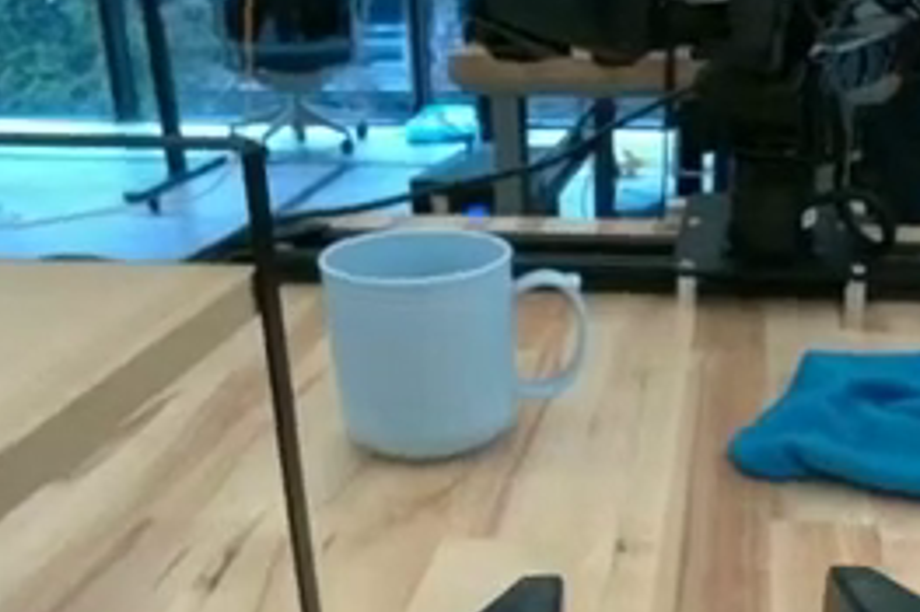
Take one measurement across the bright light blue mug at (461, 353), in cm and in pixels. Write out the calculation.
True size ≈ 10.7 cm
Edges: (444, 229), (475, 447)
Apparent size = √((475 − 444)² + (447 − 229)²) = 220 px
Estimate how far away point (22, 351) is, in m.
0.244
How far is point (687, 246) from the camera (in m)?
0.753
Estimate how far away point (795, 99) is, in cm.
67.9
